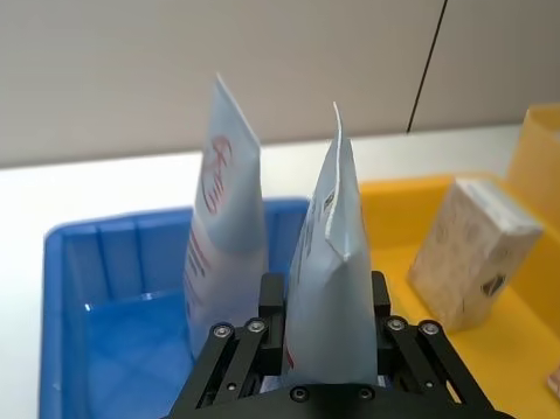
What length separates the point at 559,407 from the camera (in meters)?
0.30

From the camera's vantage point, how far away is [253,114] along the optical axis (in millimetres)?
528

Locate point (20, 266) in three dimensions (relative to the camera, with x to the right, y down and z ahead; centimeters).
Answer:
(-19.9, 4.4, 36.1)

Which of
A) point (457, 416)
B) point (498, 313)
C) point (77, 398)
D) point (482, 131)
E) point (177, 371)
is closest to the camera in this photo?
point (457, 416)

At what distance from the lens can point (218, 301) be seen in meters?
0.25

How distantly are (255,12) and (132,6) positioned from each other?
0.11 m

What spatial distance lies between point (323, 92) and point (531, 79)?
1.145ft

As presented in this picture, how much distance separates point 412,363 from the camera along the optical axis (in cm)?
13.5

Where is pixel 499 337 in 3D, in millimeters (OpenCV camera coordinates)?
(172, 101, 346)

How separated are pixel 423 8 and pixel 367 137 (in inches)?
6.58

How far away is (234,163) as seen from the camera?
0.685 feet

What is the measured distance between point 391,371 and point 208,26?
0.39 m

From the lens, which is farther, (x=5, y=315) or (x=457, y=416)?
(x=5, y=315)

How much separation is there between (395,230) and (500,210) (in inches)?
4.29

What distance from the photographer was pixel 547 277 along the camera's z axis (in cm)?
35.4

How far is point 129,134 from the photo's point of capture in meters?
0.48

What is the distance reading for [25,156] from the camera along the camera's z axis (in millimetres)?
457

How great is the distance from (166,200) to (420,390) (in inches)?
14.17

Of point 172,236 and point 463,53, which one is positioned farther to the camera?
point 463,53

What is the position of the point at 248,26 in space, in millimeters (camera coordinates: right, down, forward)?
(-30, -179, 461)

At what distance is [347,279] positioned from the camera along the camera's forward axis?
116 mm

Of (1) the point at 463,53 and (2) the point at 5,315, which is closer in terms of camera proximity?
(2) the point at 5,315

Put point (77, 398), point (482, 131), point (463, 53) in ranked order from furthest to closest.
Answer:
point (482, 131), point (463, 53), point (77, 398)
